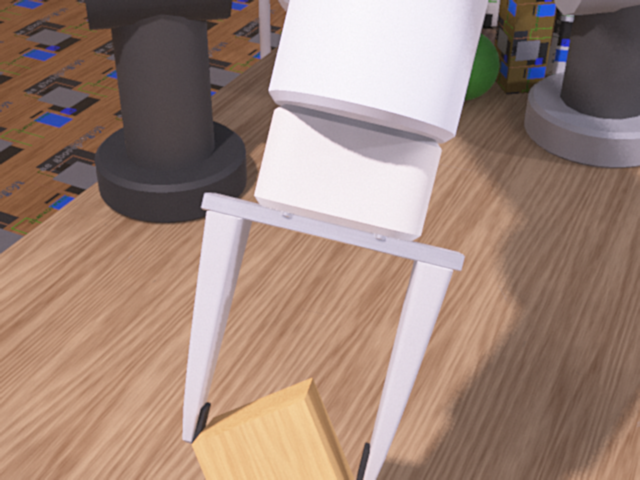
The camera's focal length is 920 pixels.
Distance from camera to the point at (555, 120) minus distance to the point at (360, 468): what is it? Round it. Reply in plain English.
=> The front-to-back separation from the point at (360, 468) back to the point at (555, 120) is 47 cm.
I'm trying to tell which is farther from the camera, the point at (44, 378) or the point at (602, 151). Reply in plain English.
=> From the camera's viewpoint, the farther of the point at (44, 378) and the point at (602, 151) is the point at (602, 151).
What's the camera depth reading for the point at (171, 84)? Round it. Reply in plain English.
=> The z-distance from the camera to the point at (171, 84) is 68 cm.
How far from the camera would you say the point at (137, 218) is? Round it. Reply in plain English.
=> The range from the camera to the point at (137, 218) is 72 cm.
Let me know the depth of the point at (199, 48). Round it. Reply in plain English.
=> Seen from the camera, the point at (199, 48) lies at a depth of 68 cm.
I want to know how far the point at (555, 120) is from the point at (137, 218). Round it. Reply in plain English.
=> The estimated distance from the point at (137, 218) to the point at (555, 120) is 36 cm.
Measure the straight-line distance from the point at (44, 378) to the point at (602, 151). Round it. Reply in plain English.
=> The 3D distance between the point at (44, 378) and the point at (602, 151) comes to 49 cm.
